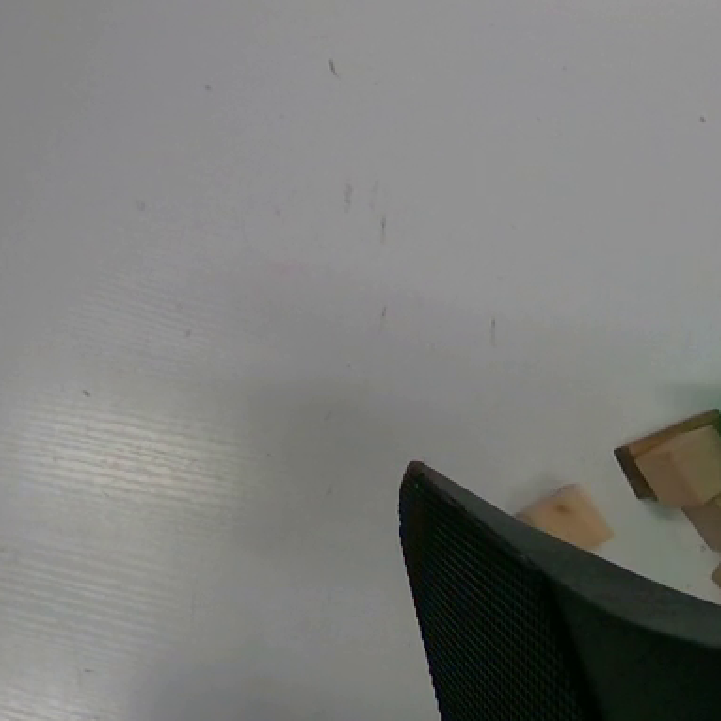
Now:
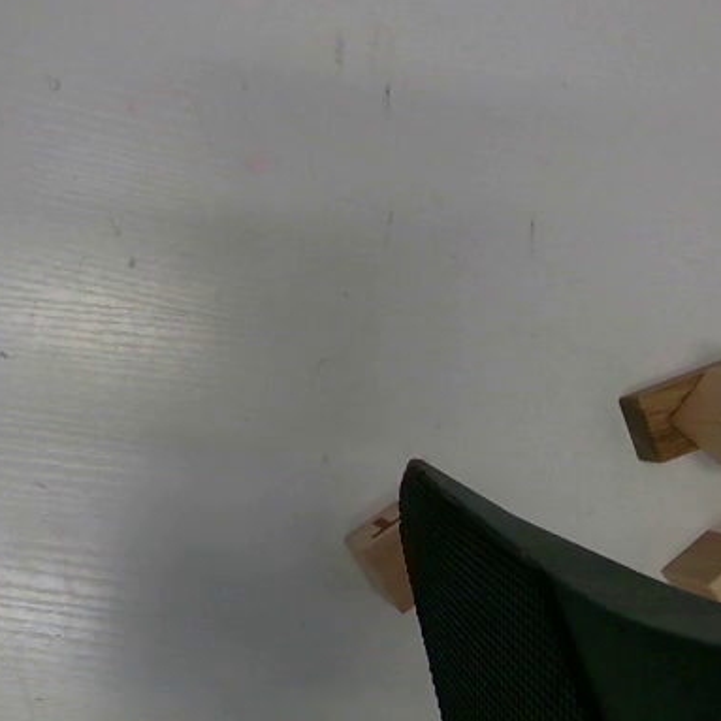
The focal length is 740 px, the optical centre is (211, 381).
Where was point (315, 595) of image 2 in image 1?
[318, 600]
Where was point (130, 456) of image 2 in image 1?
[177, 476]
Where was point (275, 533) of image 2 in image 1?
[288, 546]
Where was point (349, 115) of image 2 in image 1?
[354, 238]
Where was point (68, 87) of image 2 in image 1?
[151, 208]
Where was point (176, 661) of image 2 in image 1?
[201, 646]
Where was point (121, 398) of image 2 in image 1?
[173, 431]
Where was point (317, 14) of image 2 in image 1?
[332, 168]
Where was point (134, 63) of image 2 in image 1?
[199, 194]
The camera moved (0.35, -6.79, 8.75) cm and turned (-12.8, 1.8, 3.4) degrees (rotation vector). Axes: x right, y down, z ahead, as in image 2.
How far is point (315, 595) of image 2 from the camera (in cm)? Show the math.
Match in image 1: (318, 600)
Lens distortion: small
With the camera's turn undone = (318, 600) rotated by (12.8, -1.8, -3.4) degrees = (298, 423)
Parallax in y = 423 − 595 = -172 px
Pixels from centre = 423 − 381 = 42 px
Depth = (focal length × move down − pixels from centre × move ahead) ÷ parallax = (740 × (-6.79) − 42 × 8.75) ÷ (-172) = (-5024.6 − 367.5) ÷ (-172) = -5392.1 ÷ (-172) = 31.3 cm
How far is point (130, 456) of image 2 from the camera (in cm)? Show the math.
Match in image 1: (177, 476)
Lens distortion: small
With the camera's turn undone = (177, 476) rotated by (12.8, -1.8, -3.4) degrees = (155, 313)
Parallax in y = 313 − 456 = -143 px
Pixels from centre = 313 − 381 = -68 px
Depth = (focal length × move down − pixels from centre × move ahead) ÷ parallax = (740 × (-6.79) − (-68) × 8.75) ÷ (-143) = (-5024.6 − (-595)) ÷ (-143) = -4429.6 ÷ (-143) = 31.0 cm
